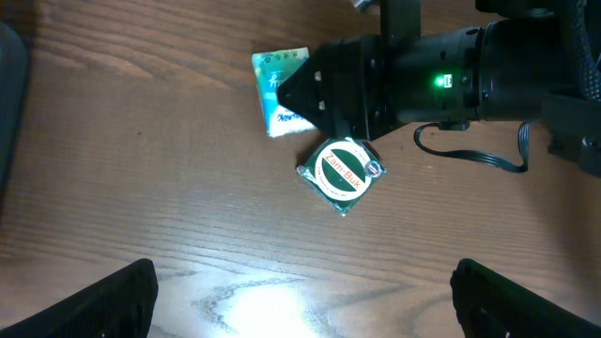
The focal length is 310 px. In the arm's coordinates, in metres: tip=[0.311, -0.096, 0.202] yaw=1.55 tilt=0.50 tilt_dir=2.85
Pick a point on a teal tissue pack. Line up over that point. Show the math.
Teal tissue pack: pixel (276, 65)
Spot straight below the gripper: (270, 207)
Gap right in the picture ≈ 0.001 m
Gap up in the picture ≈ 0.131 m
Picture right, in the arm's axes = (cos(yaw), sin(yaw)) = (cos(1.55), sin(1.55)) = (0.021, 1.000)
Picture up, in the arm's axes = (-sin(yaw), cos(yaw)) = (-1.000, 0.021)
Move = gap right × picture right + gap up × picture up = 0.001 × (0.021, 1.000) + 0.131 × (-1.000, 0.021) = (-0.131, 0.004) m
Target = tip + move = (0.311, -0.096) + (-0.131, 0.004) = (0.180, -0.092) m
Distance to move = √((-0.131)² + 0.004²) = 0.131 m
Lined up to begin with (within 0.02 m)? 0.131 ≥ 0.02, so no
